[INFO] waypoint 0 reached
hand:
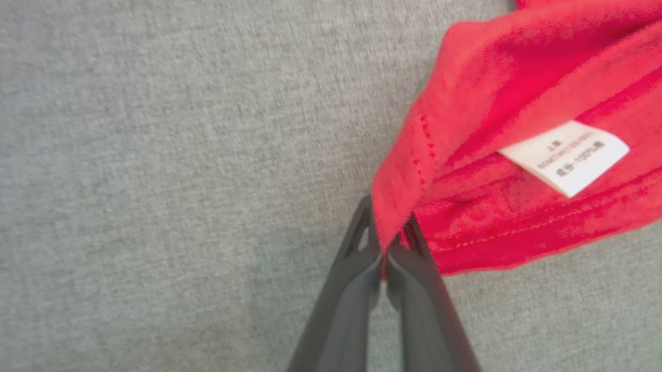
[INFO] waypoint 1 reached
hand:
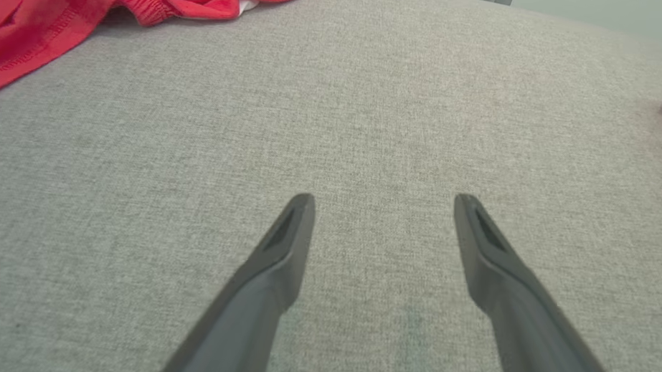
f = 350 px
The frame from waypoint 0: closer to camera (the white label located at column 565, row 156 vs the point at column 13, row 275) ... white label located at column 565, row 156
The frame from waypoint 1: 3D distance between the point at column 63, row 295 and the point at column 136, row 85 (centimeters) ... 12.1
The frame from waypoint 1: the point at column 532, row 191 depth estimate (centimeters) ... 17.3
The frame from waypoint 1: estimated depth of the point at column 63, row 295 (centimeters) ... 13.5
